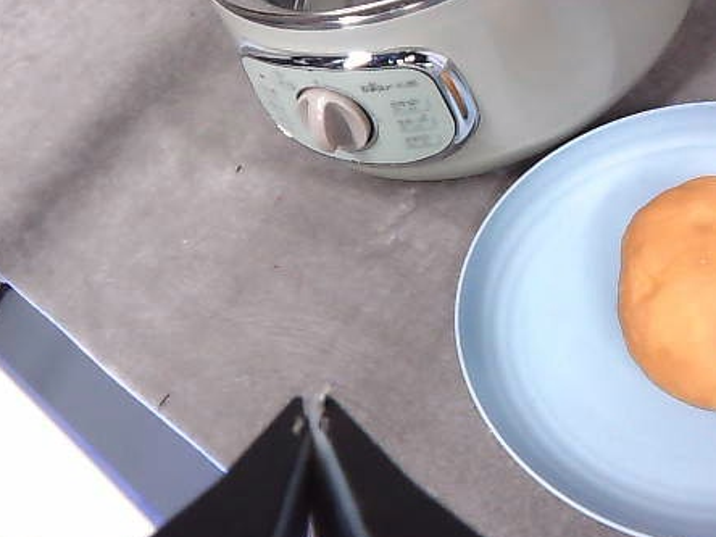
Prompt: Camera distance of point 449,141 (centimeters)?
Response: 34.0 cm.

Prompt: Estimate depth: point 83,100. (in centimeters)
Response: 56.9 cm.

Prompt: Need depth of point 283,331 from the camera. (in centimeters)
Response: 40.3 cm.

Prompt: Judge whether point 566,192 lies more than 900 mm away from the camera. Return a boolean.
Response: False

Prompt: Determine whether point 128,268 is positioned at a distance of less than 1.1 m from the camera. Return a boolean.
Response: True

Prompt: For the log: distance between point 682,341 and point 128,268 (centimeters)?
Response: 33.2 cm.

